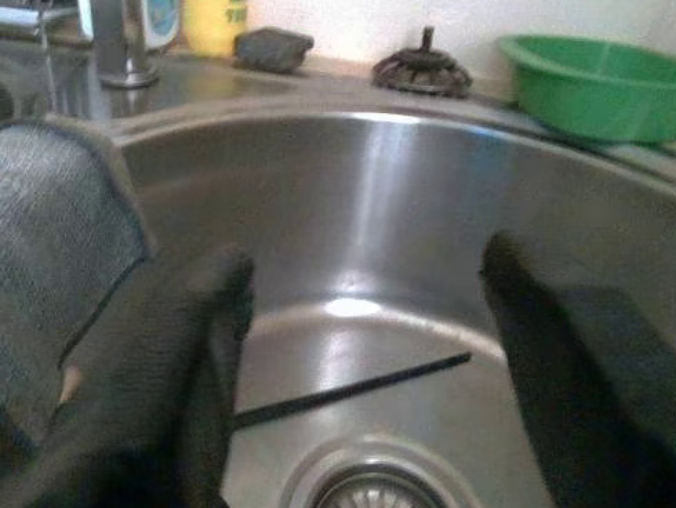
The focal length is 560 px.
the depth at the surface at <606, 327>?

6.8 cm

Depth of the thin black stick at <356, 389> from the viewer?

38.5 cm

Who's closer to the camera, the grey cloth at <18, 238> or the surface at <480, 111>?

the grey cloth at <18, 238>

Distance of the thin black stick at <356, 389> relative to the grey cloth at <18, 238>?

24.0 cm

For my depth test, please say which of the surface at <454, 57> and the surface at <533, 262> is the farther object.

the surface at <454, 57>

